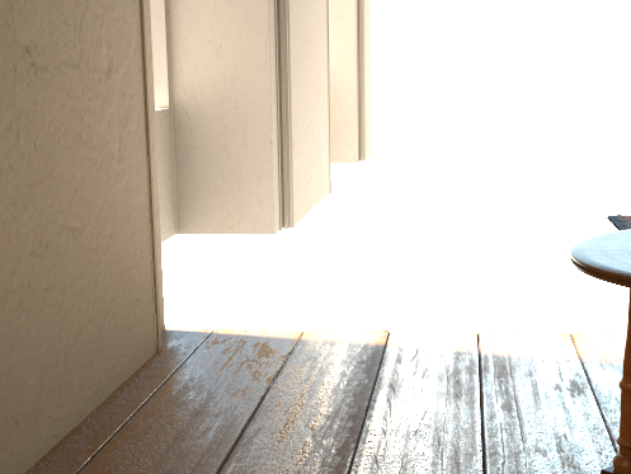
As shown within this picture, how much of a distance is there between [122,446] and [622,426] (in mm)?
2050

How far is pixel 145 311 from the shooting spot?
5883mm

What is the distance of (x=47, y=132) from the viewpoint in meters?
4.55

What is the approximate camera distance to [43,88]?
452cm

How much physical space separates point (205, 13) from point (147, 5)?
393 cm

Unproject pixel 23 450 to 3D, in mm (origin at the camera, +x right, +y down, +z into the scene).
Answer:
(-1092, 802, 4270)

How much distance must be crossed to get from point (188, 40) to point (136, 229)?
480 cm

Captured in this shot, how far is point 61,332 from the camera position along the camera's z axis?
4.68 meters

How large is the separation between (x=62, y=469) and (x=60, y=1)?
1874mm

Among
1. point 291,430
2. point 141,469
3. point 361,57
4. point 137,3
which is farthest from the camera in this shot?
point 361,57

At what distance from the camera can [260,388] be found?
5344mm

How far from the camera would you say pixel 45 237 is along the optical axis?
4.51 meters

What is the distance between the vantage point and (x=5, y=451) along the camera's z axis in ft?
13.5

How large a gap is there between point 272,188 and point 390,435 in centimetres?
588

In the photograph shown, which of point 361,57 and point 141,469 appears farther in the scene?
point 361,57

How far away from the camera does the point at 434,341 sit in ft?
20.3

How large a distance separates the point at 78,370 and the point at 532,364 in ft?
7.48

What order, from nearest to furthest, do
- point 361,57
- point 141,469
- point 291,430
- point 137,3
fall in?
point 141,469
point 291,430
point 137,3
point 361,57

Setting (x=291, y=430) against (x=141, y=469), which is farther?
(x=291, y=430)

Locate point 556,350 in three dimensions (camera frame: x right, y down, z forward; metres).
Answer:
(1.30, 0.61, 5.96)

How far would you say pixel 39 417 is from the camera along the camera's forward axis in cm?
444

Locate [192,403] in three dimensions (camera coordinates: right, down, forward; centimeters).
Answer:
(-56, 76, 512)
